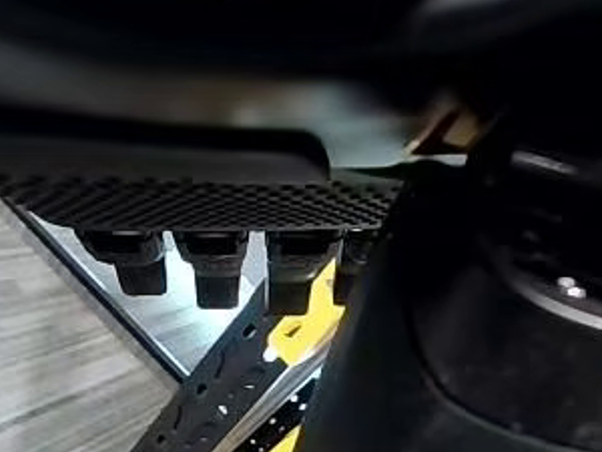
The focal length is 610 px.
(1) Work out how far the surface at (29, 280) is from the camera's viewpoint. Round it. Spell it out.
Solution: one hundred seven centimetres
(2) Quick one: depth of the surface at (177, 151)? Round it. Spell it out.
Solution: six centimetres
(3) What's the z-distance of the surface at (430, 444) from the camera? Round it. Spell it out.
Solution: six centimetres
